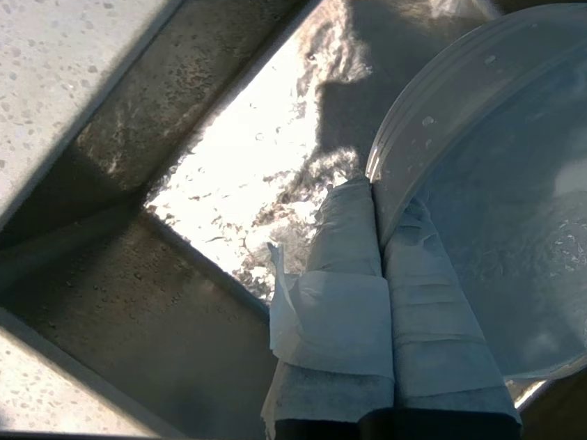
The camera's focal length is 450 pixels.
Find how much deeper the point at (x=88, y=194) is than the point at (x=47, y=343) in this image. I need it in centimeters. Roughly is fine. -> 6cm
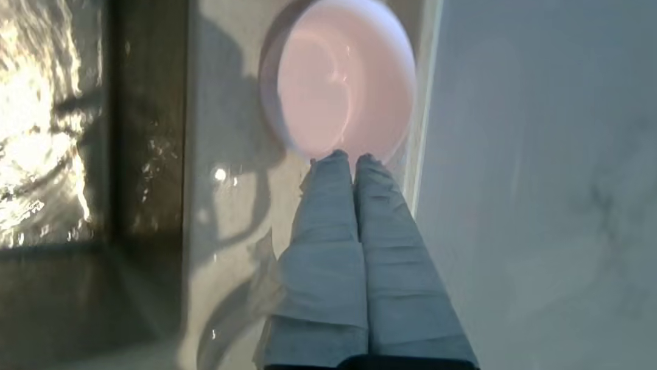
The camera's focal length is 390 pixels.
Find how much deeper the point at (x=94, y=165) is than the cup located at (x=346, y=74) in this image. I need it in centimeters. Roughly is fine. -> 8cm
